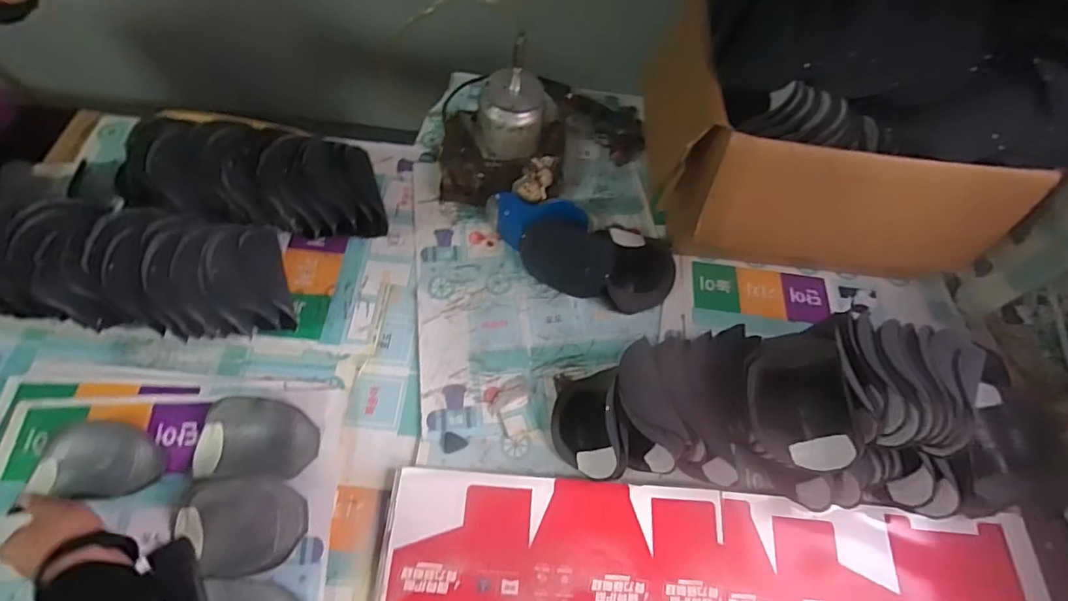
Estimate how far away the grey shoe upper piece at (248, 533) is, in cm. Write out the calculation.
Edge pixels: (172, 527), (308, 527)
Actual size ≈ 15.2 cm
Size in pixels = 308 − 172 = 136 px
Focal length ≈ 520 px
Depth = focal length × actual size / size in pixels = 520 × 15.2 / 136 = 58.1 cm
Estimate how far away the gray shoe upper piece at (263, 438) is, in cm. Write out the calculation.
Edge pixels: (198, 438), (320, 439)
Actual size ≈ 14.6 cm
Size in pixels = √((320 − 198)² + (439 − 438)²) = 122 px
Depth = focal length × actual size / size in pixels = 520 × 14.6 / 122 = 62.2 cm
